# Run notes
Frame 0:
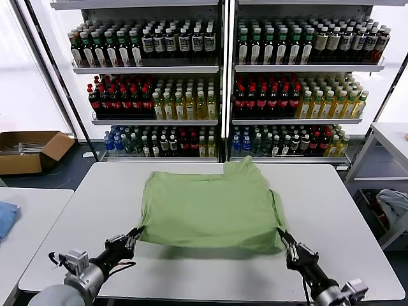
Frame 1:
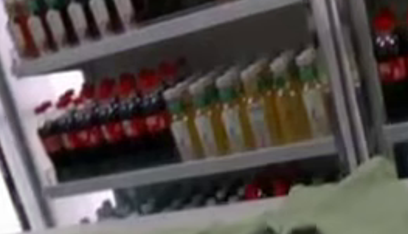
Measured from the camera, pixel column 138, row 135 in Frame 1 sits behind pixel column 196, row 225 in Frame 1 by 2.4 ft.
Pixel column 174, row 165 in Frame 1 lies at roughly 4.5 ft from the camera.
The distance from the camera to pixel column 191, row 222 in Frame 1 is 2.3 ft.
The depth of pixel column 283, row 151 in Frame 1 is 4.0 ft.
